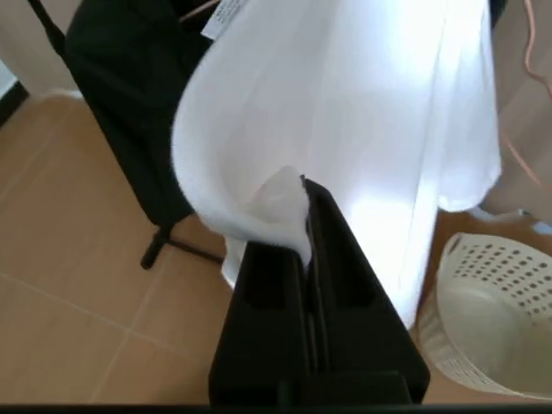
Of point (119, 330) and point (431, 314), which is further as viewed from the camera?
point (119, 330)

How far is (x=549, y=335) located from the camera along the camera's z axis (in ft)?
3.44

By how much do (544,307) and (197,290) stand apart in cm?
106.9

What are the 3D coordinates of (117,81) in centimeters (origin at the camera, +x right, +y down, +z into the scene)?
(-21.2, -16.9, 49.4)

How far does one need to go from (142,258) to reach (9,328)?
502mm

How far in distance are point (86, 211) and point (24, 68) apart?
2.116ft

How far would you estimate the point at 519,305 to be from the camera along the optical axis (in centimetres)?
113.9

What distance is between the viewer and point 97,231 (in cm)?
144.3

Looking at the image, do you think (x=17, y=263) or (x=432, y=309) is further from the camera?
(x=17, y=263)

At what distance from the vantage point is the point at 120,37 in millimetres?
474

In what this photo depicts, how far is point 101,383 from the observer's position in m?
1.17

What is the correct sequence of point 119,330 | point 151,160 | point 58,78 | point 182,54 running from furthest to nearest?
point 58,78, point 119,330, point 151,160, point 182,54

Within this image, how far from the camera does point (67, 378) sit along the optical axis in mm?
1182

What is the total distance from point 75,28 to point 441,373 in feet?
4.10

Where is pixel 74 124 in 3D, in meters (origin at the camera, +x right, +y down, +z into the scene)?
(-0.945, -0.385, 1.718)

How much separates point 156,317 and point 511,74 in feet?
4.07

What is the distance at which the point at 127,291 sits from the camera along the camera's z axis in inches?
52.00

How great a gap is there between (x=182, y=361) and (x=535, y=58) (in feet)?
4.11

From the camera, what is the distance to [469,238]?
3.260 ft

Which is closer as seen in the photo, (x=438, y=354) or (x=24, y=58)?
(x=438, y=354)

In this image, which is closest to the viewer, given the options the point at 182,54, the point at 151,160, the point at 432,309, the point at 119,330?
the point at 182,54

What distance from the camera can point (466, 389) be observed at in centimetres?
111.9

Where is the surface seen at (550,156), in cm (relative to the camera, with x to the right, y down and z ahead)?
(75.4, -13.8, 103.7)
